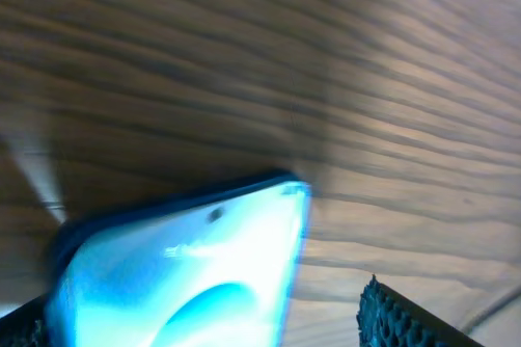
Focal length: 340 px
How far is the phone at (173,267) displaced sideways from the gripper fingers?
Left by 1.3 centimeters.
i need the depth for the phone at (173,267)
9.1 centimeters.
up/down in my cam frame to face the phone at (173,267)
Up.
